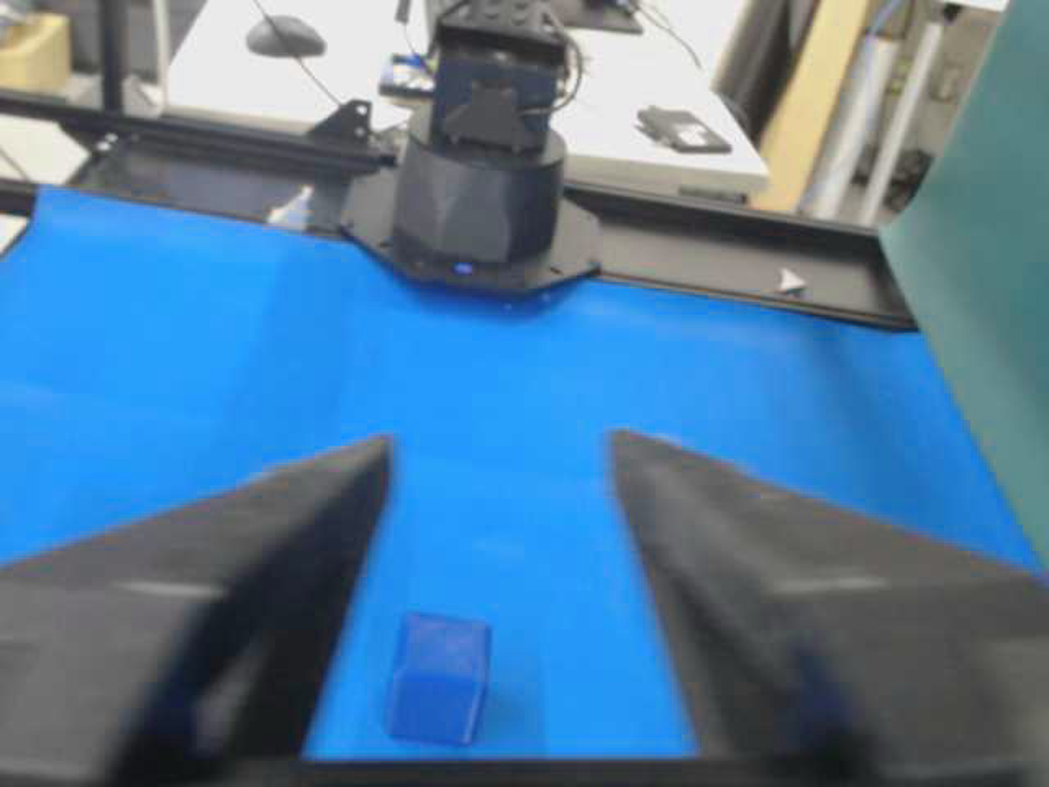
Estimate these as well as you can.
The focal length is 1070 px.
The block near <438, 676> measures 3.8 cm across.
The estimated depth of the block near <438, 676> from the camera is 42.5 cm.
